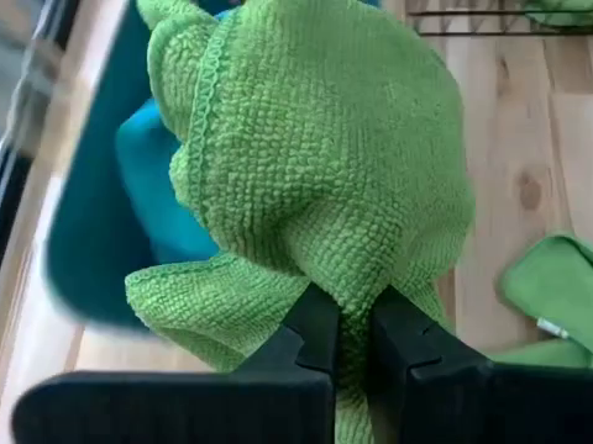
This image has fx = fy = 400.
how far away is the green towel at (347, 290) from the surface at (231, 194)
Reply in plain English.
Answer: From the surface at (231, 194) to the green towel at (347, 290) it is 35 millimeters.
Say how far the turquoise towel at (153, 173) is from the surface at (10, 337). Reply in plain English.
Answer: Going straight from the turquoise towel at (153, 173) to the surface at (10, 337) covers 218 millimeters.
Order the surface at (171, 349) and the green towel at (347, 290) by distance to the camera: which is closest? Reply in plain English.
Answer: The nearer to the camera, of the surface at (171, 349) and the green towel at (347, 290), is the green towel at (347, 290).
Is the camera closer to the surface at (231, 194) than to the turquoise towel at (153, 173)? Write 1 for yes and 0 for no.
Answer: 1
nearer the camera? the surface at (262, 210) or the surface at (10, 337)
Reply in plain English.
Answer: Comparing the surface at (262, 210) and the surface at (10, 337), the smaller distance from the camera belongs to the surface at (262, 210).
